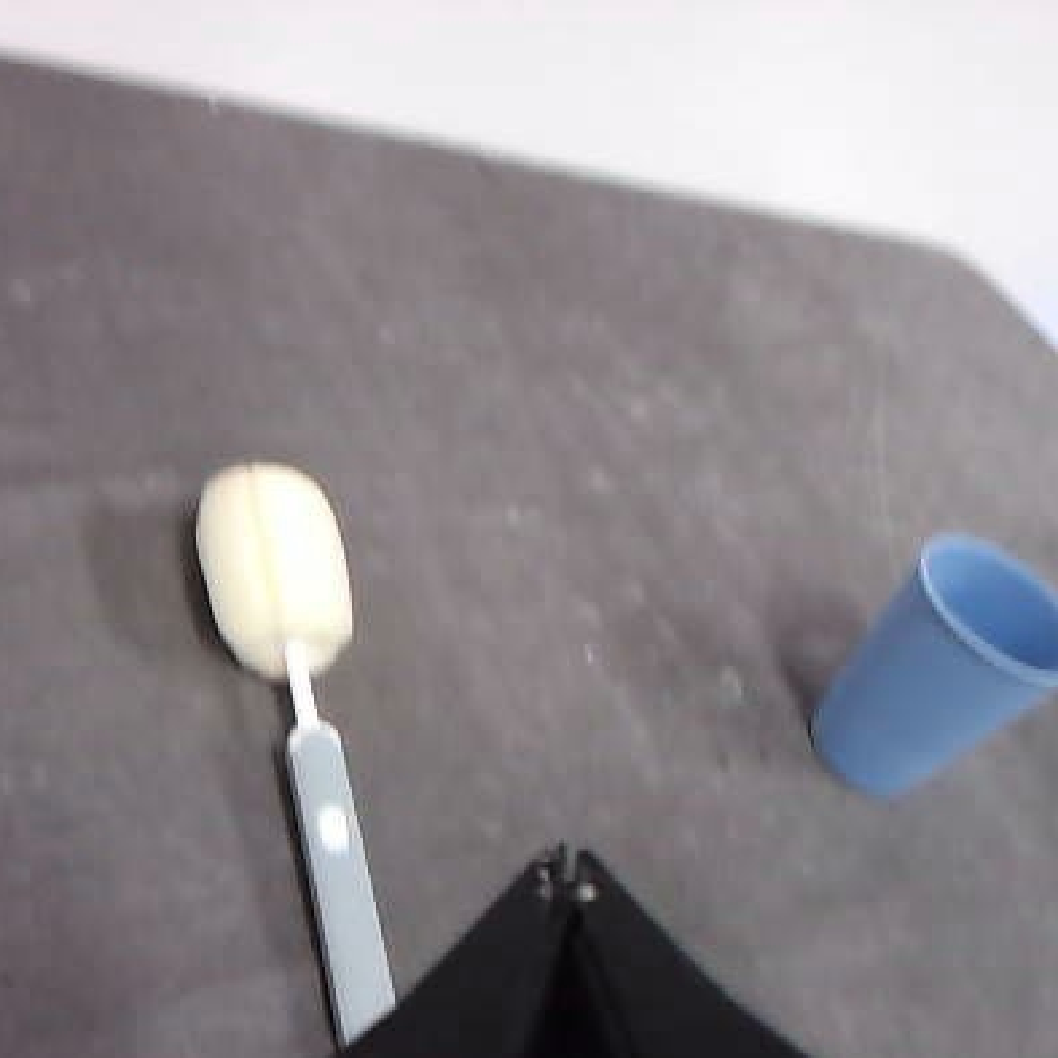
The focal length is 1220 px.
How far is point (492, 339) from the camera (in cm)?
69.5
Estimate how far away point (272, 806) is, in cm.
42.5
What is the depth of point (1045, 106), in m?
1.058
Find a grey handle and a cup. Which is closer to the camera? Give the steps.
Grey handle: at (350, 938), depth ~ 38.6 cm
Cup: at (970, 643), depth ~ 48.2 cm
Comparison: 38.6 < 48.2
Closer to the camera: grey handle
